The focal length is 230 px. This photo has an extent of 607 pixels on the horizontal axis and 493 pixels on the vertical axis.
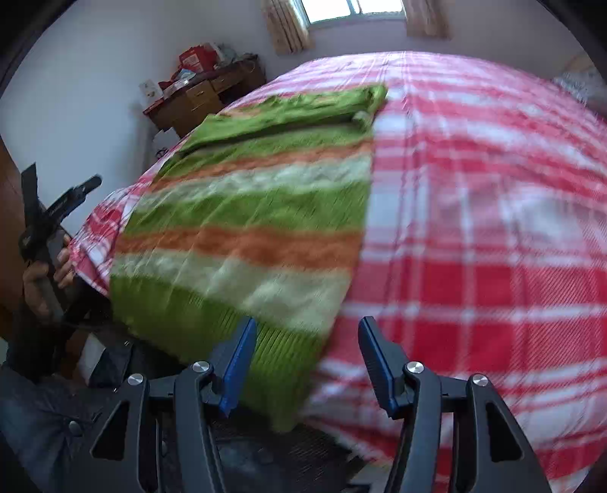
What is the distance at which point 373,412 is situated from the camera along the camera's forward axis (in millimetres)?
111

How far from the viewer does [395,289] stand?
142 millimetres

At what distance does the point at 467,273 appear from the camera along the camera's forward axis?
12.7 cm

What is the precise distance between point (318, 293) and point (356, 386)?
6.7 cm

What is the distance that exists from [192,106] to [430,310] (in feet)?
6.305

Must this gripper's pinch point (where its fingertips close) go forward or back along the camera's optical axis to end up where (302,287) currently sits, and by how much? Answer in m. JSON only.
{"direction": "forward", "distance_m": 0.034}

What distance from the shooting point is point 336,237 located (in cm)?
17.3

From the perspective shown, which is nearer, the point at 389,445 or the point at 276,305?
the point at 389,445

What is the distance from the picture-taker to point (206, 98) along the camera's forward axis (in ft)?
4.560

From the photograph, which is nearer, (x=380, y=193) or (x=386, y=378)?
(x=386, y=378)

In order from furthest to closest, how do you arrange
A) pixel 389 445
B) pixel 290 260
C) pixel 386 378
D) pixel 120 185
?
pixel 120 185 → pixel 290 260 → pixel 389 445 → pixel 386 378

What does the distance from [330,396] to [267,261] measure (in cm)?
11.1

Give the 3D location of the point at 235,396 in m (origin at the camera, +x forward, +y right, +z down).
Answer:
(0.073, -0.026, 0.050)

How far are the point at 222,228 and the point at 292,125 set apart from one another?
193 millimetres

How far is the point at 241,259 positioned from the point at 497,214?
0.712 ft

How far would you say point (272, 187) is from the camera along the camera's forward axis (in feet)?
0.746

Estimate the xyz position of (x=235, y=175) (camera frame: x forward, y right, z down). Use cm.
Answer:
(26.7, -8.7, -10.7)

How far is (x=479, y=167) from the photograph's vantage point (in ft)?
0.537

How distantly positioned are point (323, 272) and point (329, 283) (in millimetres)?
10

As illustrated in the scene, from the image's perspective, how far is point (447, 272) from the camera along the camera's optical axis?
0.435 ft

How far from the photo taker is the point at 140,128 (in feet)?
4.589

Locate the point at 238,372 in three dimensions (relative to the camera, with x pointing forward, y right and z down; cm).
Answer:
(8.1, -2.6, 4.4)

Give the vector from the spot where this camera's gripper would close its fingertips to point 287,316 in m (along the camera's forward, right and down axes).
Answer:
(0.028, -0.013, 0.001)

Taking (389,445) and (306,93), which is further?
(306,93)

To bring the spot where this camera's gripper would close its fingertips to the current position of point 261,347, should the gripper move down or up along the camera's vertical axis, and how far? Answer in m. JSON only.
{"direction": "down", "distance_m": 0.024}

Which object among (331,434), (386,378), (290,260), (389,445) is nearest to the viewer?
(386,378)

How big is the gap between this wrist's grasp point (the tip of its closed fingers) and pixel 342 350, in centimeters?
3.0
